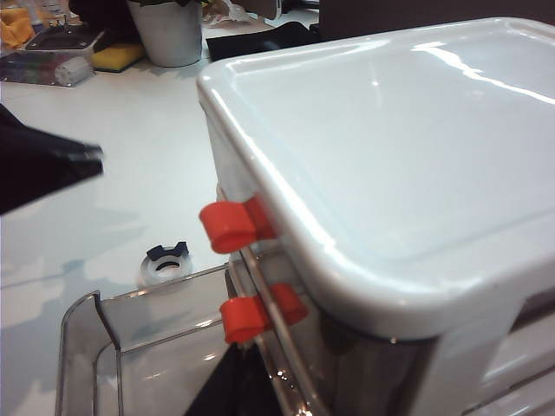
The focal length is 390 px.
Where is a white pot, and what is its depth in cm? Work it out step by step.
Location: (168, 26)
Opposite edges: (140, 33), (201, 33)
Size in the image = 201 - 140 = 61 px
Actual size ≈ 12.3 cm
Distance from the camera = focal length · actual size / size in the image = 390 · 12.3 / 61 = 78.6 cm
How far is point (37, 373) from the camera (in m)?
0.32
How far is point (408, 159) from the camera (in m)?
0.10
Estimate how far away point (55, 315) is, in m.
0.37
